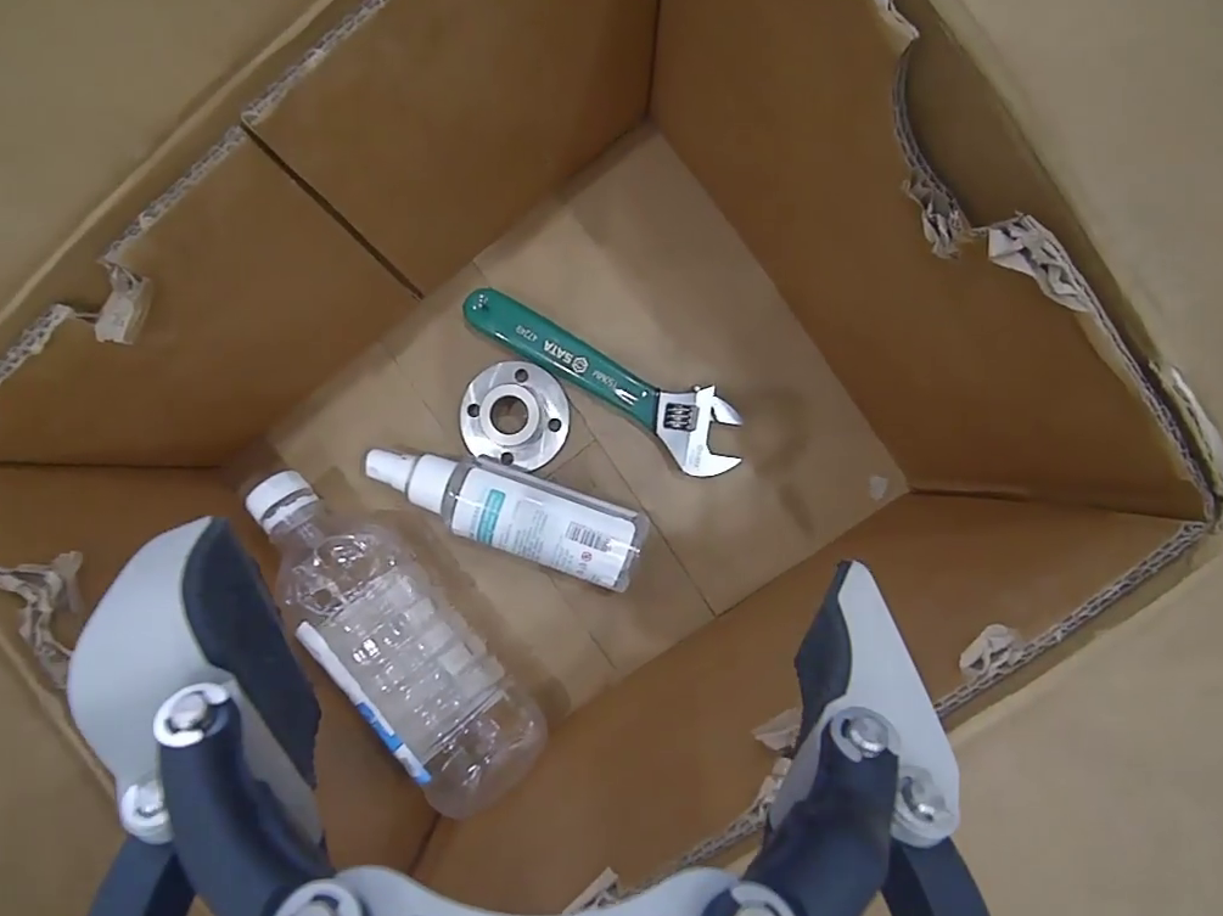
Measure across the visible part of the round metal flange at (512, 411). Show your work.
Actual size ≈ 5.8 cm
Endpoints: (463, 396), (571, 430)
Size in the image = √((571 - 463)² + (430 - 396)²) = 113 px
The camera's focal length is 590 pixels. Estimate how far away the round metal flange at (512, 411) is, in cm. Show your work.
Distance from the camera = focal length × actual size / size in the image = 590 × 5.8 / 113 = 30.3 cm
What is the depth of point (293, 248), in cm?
20.5
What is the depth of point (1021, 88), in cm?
12.2
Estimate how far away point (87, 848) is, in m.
0.17
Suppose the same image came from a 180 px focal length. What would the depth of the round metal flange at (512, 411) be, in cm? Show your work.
Distance from the camera = focal length × actual size / size in the image = 180 × 5.8 / 113 = 9.2 cm
